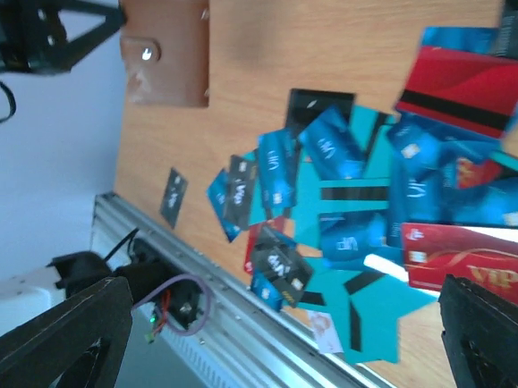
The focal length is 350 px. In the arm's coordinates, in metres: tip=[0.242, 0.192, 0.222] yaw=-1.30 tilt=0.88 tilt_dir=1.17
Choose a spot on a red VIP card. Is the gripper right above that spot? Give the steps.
Red VIP card: at (495, 257)
Going straight down, the gripper lands at: (487, 230)
Gap right in the picture ≈ 0.003 m
Gap up in the picture ≈ -0.019 m
Picture right, in the arm's axes = (cos(yaw), sin(yaw)) = (cos(-1.30), sin(-1.30)) = (0.267, -0.964)
Picture up, in the arm's axes = (-sin(yaw), cos(yaw)) = (0.964, 0.267)
Move = gap right × picture right + gap up × picture up = 0.003 × (0.267, -0.964) + (-0.019) × (0.964, 0.267) = (-0.018, -0.008) m
Goal = tip + move = (0.242, 0.192) + (-0.018, -0.008) = (0.224, 0.184) m
Distance to move = √((-0.018)² + (-0.008)²) = 0.01970 m
Lined up (within 0.02 m)? 0.01970 < 0.02, so yes
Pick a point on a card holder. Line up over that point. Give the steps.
Card holder: at (165, 34)
Going straight down, the gripper lands at: (487, 230)
Gap right in the picture ≈ -0.234 m
Gap up in the picture ≈ 0.172 m
Picture right, in the arm's axes = (cos(yaw), sin(yaw)) = (cos(-1.30), sin(-1.30)) = (0.267, -0.964)
Picture up, in the arm's axes = (-sin(yaw), cos(yaw)) = (0.964, 0.267)
Move = gap right × picture right + gap up × picture up = -0.234 × (0.267, -0.964) + 0.172 × (0.964, 0.267) = (0.103, 0.272) m
Goal = tip + move = (0.242, 0.192) + (0.103, 0.272) = (0.345, 0.464) m
Distance to move = √(0.103² + 0.272²) = 0.291 m
Lined up before the move (within 0.02 m)? 0.291 ≥ 0.02, so no
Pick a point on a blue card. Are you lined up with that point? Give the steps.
Blue card: at (216, 190)
Going straight down, the gripper lands at: (487, 230)
Gap right in the picture ≈ -0.323 m
Gap up in the picture ≈ 0.026 m
Picture right, in the arm's axes = (cos(yaw), sin(yaw)) = (cos(-1.30), sin(-1.30)) = (0.267, -0.964)
Picture up, in the arm's axes = (-sin(yaw), cos(yaw)) = (0.964, 0.267)
Move = gap right × picture right + gap up × picture up = -0.323 × (0.267, -0.964) + 0.026 × (0.964, 0.267) = (-0.061, 0.318) m
Goal = tip + move = (0.242, 0.192) + (-0.061, 0.318) = (0.181, 0.510) m
Distance to move = √((-0.061)² + 0.318²) = 0.324 m
Lined up (within 0.02 m)? 0.324 ≥ 0.02, so no
